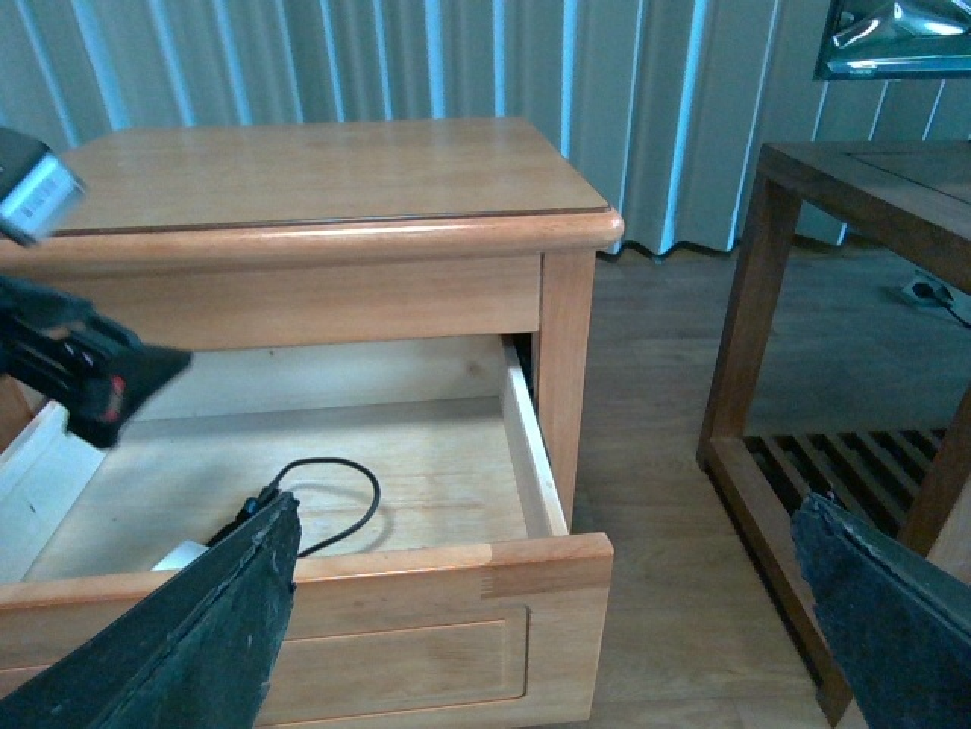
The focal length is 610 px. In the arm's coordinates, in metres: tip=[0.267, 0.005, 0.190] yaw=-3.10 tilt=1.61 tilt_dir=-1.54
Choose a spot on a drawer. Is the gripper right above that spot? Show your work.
Drawer: at (457, 611)
Spot straight below the gripper: below the picture
Offset right in the picture ≈ -0.026 m
Offset up in the picture ≈ 0.118 m
Picture right, in the arm's axes = (cos(yaw), sin(yaw)) = (cos(-3.10), sin(-3.10)) = (-0.999, -0.042)
Picture up, in the arm's axes = (-sin(yaw), cos(yaw)) = (0.042, -0.999)
Move = offset right * picture right + offset up * picture up = -0.026 * (-0.999, -0.042) + 0.118 * (0.042, -0.999) = (0.031, -0.117) m
Goal = tip + move = (0.267, 0.005) + (0.031, -0.117) = (0.298, -0.112) m
Length of the move = sqrt(0.031^2 + (-0.117)^2) = 0.121 m
Lined up (within 0.02 m)? 0.121 >= 0.02, so no
